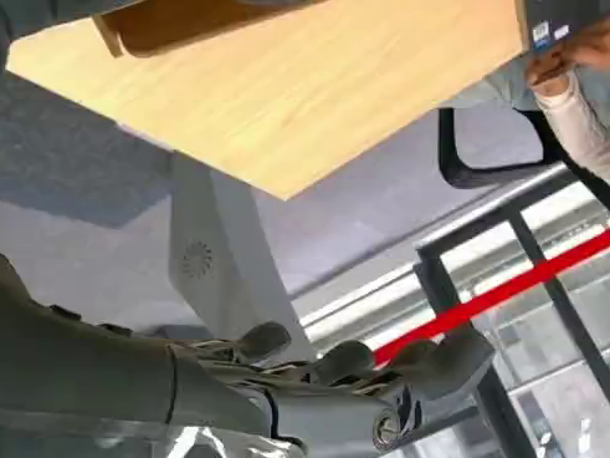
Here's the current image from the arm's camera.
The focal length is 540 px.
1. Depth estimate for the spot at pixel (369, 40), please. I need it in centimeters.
It's about 48.8 cm away.
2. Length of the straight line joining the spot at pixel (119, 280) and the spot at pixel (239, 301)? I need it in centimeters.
150.2 cm or so.
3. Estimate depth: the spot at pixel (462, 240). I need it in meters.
It's about 3.687 m away.
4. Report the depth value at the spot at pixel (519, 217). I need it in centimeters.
352.5 cm from the camera.
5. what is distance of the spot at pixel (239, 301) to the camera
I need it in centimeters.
130.7 cm or so.
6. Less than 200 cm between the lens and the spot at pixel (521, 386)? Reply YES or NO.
NO
